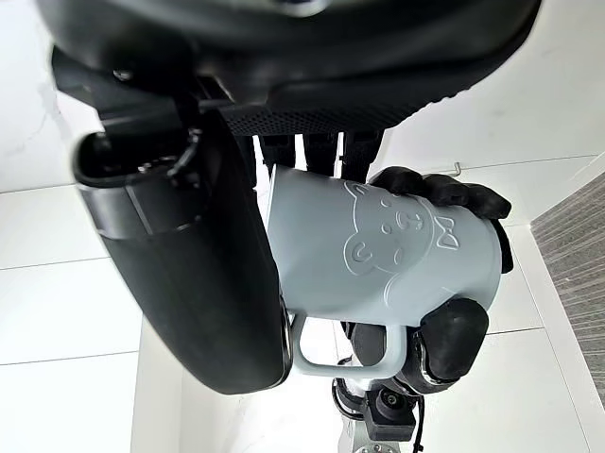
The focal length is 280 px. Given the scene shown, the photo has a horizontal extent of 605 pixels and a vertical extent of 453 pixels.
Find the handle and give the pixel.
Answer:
[326,348]

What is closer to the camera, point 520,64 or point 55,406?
point 520,64

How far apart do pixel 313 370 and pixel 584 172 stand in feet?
2.972

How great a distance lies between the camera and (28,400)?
0.657 metres

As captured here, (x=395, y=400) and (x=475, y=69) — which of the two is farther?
(x=395, y=400)

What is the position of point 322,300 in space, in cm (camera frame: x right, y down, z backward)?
(0.9, 2.7, -11.5)

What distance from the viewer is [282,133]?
82mm

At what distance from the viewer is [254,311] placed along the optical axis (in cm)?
7.5

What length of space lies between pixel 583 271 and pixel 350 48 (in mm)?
1276

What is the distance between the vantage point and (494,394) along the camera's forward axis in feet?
2.755

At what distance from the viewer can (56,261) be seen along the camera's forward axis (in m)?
0.775

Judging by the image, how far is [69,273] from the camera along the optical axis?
0.776 metres

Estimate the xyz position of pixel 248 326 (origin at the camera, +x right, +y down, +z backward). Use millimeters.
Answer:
(-14, 24, -74)

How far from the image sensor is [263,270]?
0.246 ft

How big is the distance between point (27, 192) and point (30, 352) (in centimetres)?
49.4

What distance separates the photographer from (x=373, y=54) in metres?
0.051

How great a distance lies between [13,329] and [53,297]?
120 millimetres

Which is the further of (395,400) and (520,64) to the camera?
(520,64)
